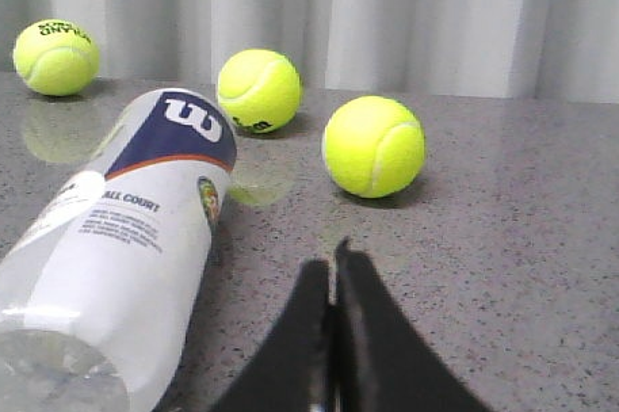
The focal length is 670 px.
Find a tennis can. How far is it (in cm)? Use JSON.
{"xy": [106, 269], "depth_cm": 22.9}
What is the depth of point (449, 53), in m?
0.68
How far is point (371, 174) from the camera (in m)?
0.42
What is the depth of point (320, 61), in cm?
67.9
